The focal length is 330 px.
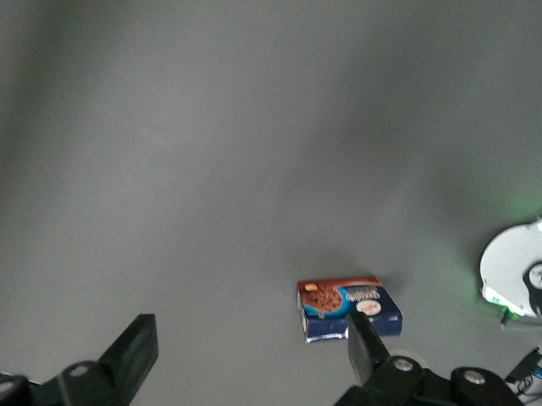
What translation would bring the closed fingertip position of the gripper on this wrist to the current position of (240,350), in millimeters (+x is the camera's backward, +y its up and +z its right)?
(-414, -201, -47)

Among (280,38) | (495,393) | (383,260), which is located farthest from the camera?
(383,260)

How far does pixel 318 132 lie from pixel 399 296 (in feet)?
1.026

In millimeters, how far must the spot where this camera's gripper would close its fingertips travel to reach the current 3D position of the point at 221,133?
351

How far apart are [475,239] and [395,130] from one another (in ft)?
0.746

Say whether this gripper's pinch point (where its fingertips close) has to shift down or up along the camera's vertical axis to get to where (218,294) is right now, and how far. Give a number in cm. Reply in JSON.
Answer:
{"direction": "down", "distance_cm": 9.3}

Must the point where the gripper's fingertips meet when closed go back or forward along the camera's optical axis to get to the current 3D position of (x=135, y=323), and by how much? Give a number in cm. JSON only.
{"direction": "back", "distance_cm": 2.8}

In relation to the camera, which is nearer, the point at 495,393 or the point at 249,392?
the point at 495,393

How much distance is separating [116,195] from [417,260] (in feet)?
1.603

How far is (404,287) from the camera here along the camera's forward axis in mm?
556

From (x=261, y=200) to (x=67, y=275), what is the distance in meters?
0.331

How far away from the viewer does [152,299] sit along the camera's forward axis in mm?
540

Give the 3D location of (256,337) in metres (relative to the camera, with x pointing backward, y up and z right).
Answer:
(-0.572, -0.228, -0.030)

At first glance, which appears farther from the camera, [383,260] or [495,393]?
[383,260]

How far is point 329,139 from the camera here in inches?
19.14

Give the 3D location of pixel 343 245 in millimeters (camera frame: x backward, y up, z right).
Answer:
(-534, -62, 114)

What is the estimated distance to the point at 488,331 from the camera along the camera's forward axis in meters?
0.585

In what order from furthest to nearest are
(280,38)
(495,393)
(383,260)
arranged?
(383,260)
(280,38)
(495,393)

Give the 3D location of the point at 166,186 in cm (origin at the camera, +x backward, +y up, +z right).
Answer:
(-48.9, 3.1, -15.9)

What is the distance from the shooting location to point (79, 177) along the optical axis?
1.557 ft

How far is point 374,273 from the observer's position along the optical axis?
0.548 meters

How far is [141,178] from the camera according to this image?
48.1cm

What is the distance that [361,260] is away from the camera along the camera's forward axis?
54.2cm

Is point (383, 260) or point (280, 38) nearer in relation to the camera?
point (280, 38)

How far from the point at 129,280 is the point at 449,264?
52.8 centimetres

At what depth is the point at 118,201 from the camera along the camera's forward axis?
0.490m

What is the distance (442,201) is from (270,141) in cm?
28.9
